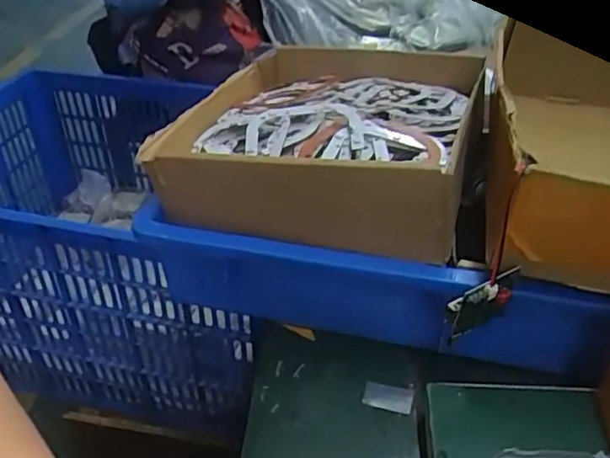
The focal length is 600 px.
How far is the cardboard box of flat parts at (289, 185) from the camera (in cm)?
45.0
